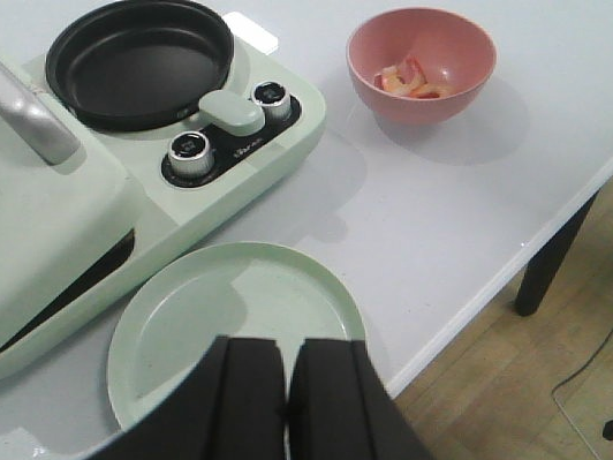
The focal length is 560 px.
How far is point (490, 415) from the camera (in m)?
1.18
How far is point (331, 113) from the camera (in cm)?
55.8
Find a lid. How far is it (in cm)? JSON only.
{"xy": [15, 224], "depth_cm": 35.4}
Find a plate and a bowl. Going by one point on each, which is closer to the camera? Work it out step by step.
Plate: at (242, 288), depth ≈ 44.3 cm
Bowl: at (453, 51), depth ≈ 55.3 cm
Comparison: 44.3 < 55.3
Closer: plate
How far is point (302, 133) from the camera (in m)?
0.46
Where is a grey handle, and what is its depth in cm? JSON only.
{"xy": [9, 97], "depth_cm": 34.7}
